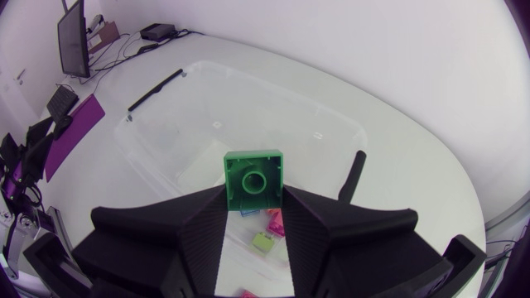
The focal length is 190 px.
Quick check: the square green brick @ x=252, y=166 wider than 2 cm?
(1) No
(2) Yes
2
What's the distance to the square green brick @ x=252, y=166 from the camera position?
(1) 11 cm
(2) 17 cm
1
